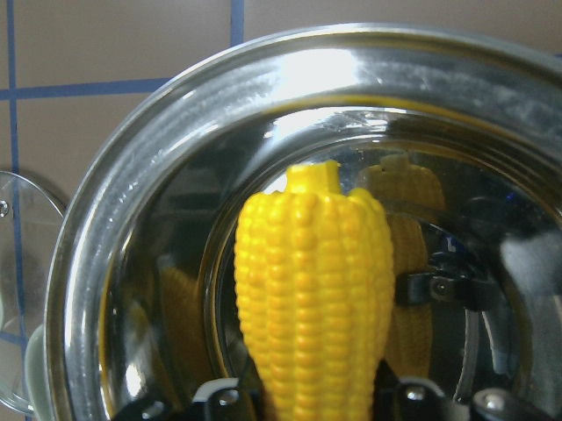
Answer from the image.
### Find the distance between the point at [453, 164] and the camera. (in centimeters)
Estimated at 16.0 cm.

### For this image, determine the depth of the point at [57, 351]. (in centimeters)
Somewhere near 16.8 cm.

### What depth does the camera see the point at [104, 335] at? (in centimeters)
About 17.2 cm.

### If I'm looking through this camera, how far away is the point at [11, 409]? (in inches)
It's 16.1 in away.

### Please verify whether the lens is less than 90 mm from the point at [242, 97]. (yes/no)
No.

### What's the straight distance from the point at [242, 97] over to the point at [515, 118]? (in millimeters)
Somewhere around 79 mm.

